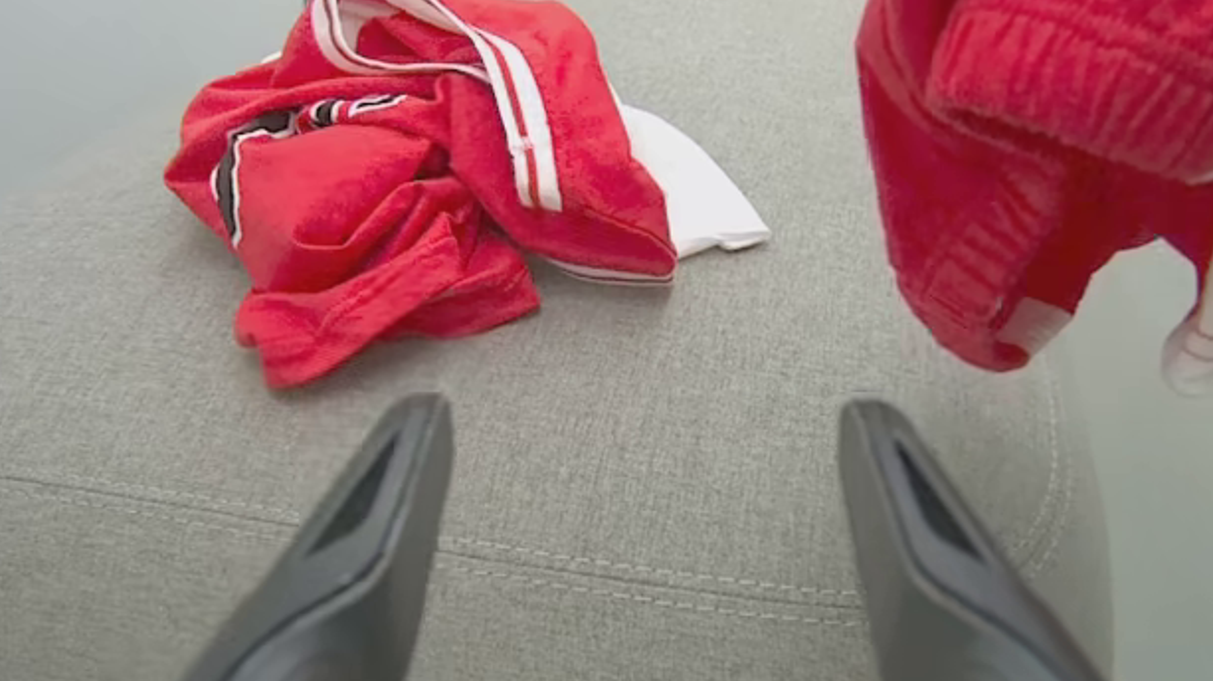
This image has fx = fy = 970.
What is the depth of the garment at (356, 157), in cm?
37.3
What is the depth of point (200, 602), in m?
0.316
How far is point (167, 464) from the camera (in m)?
0.329
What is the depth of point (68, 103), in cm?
90.1
